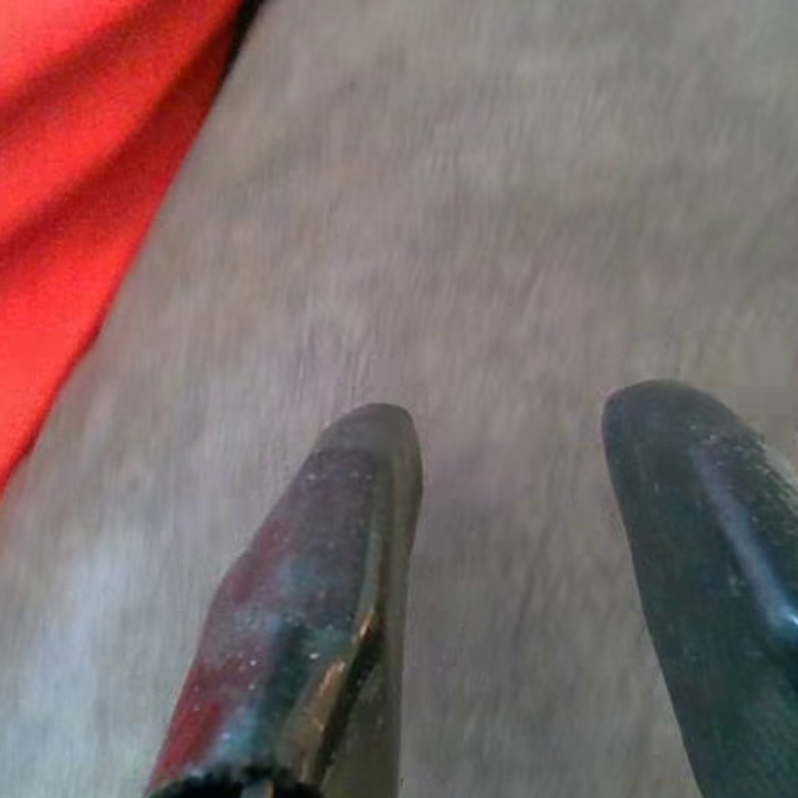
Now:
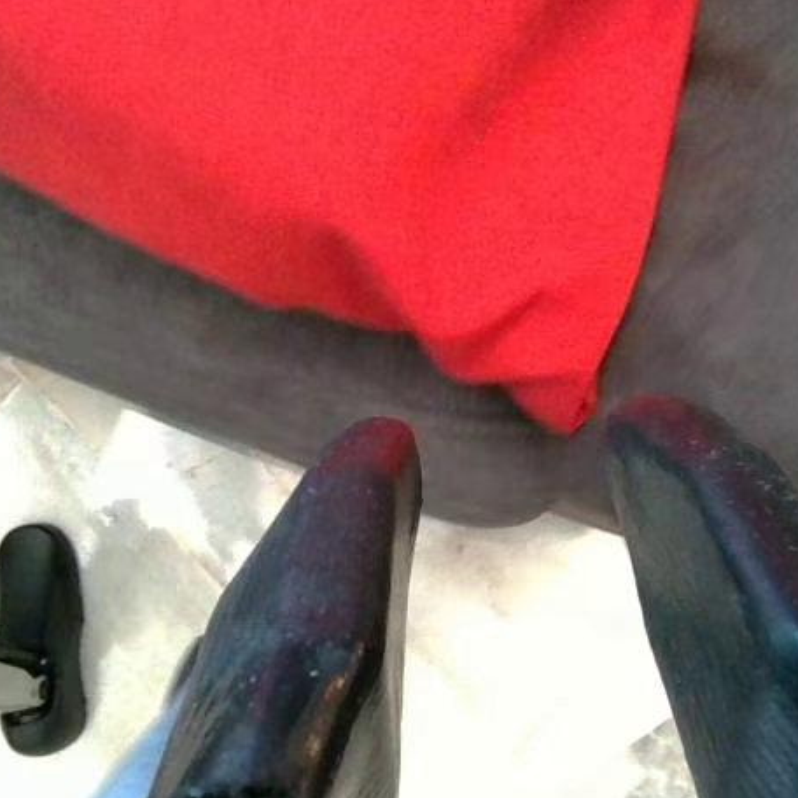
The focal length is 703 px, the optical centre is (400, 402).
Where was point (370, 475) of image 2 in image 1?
on the gripper
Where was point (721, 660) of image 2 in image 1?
on the gripper
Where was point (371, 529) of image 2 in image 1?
on the gripper
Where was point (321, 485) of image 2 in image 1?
on the gripper
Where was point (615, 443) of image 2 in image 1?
on the gripper
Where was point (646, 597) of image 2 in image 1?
on the gripper
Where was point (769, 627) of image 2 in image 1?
on the gripper
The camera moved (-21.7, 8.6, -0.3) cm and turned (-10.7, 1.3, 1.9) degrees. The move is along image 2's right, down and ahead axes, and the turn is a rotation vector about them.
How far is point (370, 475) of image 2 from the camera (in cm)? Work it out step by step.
Match in image 1: it moves with the camera, so can't triangulate
Depth by eye ≈ 7.4 cm
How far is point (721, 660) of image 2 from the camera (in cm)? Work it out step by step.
Match in image 1: it moves with the camera, so can't triangulate
Depth by eye ≈ 6.5 cm
